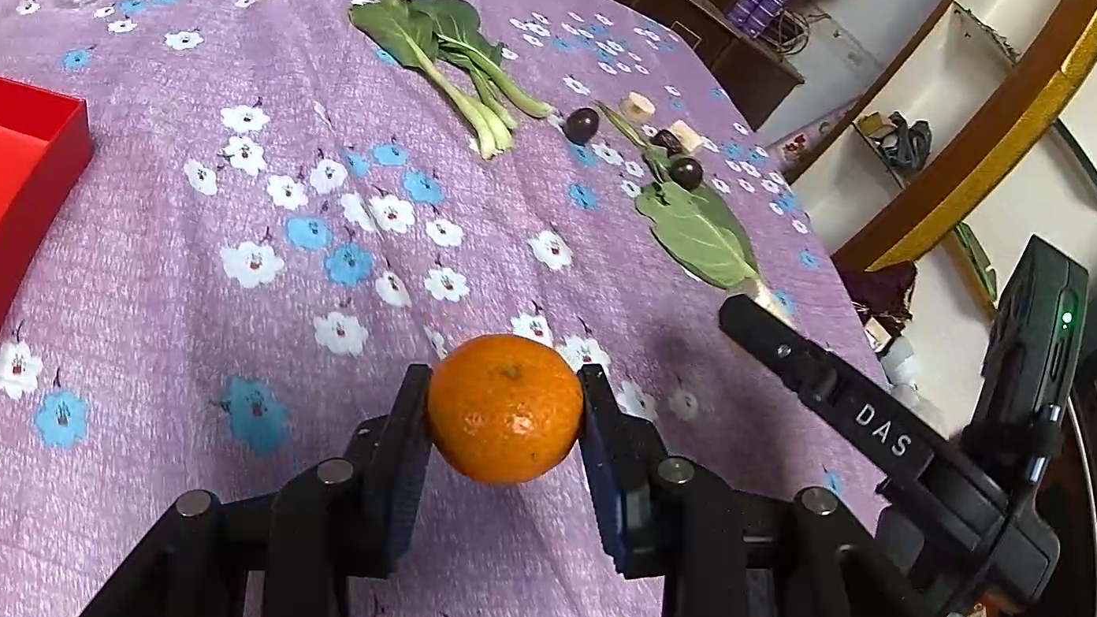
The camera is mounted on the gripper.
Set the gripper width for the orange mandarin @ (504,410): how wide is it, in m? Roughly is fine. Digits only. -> 0.03
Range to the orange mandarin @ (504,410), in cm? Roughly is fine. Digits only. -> 10
